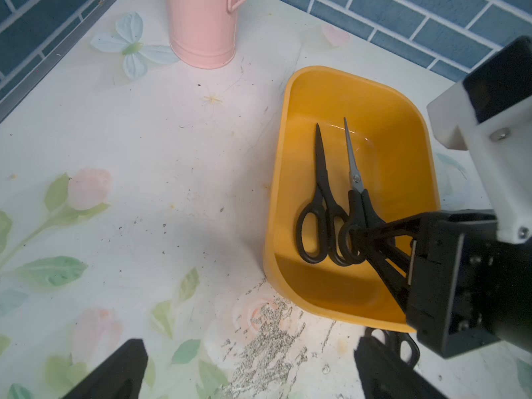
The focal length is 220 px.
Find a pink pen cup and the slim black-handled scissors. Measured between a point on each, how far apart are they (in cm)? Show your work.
Pink pen cup: at (202, 22), depth ≈ 25.6 cm
Slim black-handled scissors: at (327, 237), depth ≈ 24.2 cm
Difference in the image plane ≈ 26.7 cm
Depth difference = 25.6 − 24.2 = 1.4 cm
Total distance = √(difference in the image plane² + depth difference²) = √(26.7² + 1.4²) = 26.7 cm
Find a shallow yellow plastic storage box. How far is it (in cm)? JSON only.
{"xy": [347, 294], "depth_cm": 23.5}
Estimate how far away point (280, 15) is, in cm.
36.9
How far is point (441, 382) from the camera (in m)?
0.227
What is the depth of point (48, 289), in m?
0.193
